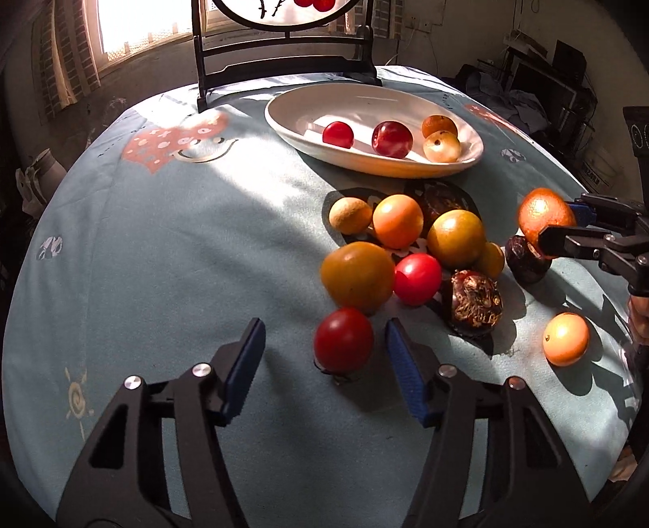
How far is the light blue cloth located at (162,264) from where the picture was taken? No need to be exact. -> 15 cm.
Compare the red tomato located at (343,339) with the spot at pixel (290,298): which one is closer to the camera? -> The red tomato located at (343,339).
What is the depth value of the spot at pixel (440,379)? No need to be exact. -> 7 cm.
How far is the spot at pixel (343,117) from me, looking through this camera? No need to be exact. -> 28 cm.
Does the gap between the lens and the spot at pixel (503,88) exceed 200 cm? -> No.
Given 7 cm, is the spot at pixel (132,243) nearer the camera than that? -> No.
